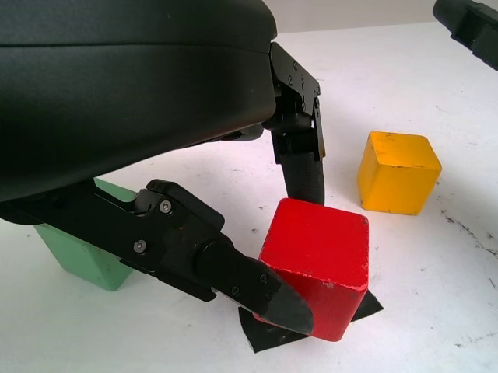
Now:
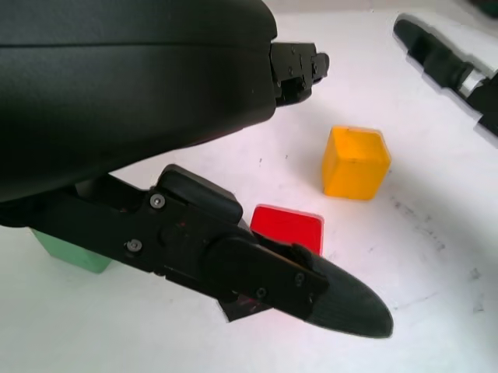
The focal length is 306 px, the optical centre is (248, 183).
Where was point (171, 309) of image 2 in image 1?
[189, 334]
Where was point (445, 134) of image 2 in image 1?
out of view
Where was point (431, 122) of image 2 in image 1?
[482, 129]
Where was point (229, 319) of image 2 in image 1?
[255, 350]
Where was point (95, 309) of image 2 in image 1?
[106, 331]
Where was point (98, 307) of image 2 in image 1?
[109, 328]
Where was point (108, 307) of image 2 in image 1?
[120, 329]
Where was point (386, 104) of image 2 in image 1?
[427, 113]
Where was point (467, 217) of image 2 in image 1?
out of view
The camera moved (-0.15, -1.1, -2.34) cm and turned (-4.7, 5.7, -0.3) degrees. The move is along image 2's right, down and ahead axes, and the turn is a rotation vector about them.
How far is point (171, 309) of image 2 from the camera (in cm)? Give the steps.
Match in image 1: (189, 334)
Lens distortion: small
Corrected for the turn = (189, 334) rotated by (4.7, -5.7, 0.3) degrees = (159, 307)
Disparity in x = 159 - 171 = -12 px
Pixels from centre = 159 - 248 = -89 px
Depth = (focal length * move right - pixels from centre * move ahead) / disparity = (306 * (-0.15) - (-89) * (-2.34)) / (-12) = (-45.9 - 208.26) / (-12) = -254.16 / (-12) = 21.2 cm
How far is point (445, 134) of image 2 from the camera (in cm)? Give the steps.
Match in image 1: out of view, so can't triangulate
Depth ~ 36.9 cm
